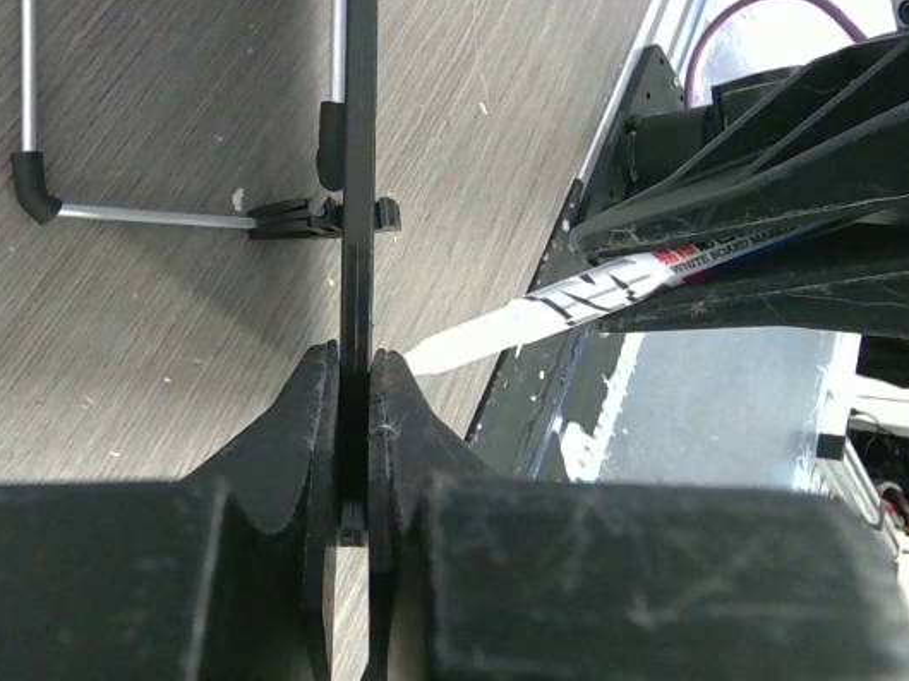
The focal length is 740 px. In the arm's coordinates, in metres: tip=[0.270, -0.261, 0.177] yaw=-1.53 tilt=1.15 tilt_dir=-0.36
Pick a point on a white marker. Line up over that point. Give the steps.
White marker: at (611, 285)
Where the gripper would land: (64, 363)
Gap right in the image: about 0.046 m
Gap up in the image: about 0.016 m
Image right, in the arm's axes = (cos(yaw), sin(yaw)) = (cos(-1.53), sin(-1.53)) = (0.041, -0.999)
Image up, in the arm's axes = (-sin(yaw), cos(yaw)) = (0.999, 0.041)
Move = gap right * image right + gap up * image up = 0.046 * (0.041, -0.999) + 0.016 * (0.999, 0.041) = (0.018, -0.045) m
New position = tip + move = (0.270, -0.261) + (0.018, -0.045) = (0.288, -0.306) m
Distance to move = sqrt(0.018^2 + (-0.045)^2) = 0.048 m
Lined up before the move (within 0.02 m)? 0.048 >= 0.02, so no
